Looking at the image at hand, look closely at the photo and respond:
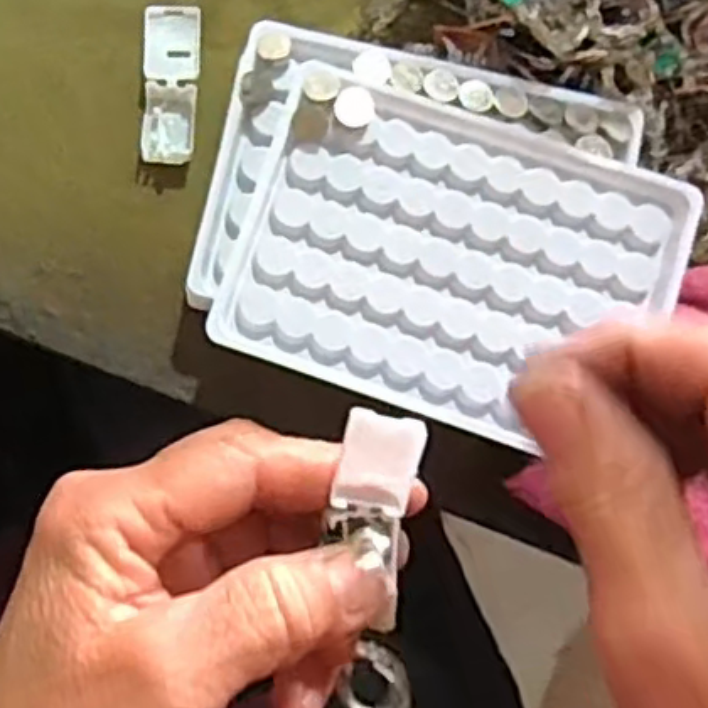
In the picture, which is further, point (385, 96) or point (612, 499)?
point (385, 96)

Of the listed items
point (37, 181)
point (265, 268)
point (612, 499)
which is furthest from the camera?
point (37, 181)

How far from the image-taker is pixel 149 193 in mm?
320

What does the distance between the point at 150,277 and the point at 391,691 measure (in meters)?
0.149

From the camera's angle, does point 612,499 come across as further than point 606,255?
No

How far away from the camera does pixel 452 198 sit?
29.9cm

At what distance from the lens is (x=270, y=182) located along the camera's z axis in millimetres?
292

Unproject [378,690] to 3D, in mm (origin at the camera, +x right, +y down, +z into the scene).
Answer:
(5, 98, 291)

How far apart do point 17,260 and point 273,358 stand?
9.9 cm

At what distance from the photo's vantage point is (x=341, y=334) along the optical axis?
0.287 m

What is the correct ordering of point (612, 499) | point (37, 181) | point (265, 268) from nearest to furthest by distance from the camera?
point (612, 499) → point (265, 268) → point (37, 181)

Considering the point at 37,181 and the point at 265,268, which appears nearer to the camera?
the point at 265,268

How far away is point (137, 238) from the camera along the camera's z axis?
1.041ft

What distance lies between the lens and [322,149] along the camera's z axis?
29.5 cm

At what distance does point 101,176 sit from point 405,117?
0.105 meters

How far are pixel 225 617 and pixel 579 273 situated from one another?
0.502 ft

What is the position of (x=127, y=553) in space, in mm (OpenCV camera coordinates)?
(-56, 48, 231)

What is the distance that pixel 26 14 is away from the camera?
322 mm

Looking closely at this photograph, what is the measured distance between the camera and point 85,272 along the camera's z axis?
0.314 m

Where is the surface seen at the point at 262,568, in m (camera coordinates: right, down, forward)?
(-0.023, 0.051, 0.231)

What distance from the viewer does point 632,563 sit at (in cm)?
21.4

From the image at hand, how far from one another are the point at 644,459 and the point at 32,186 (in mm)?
212
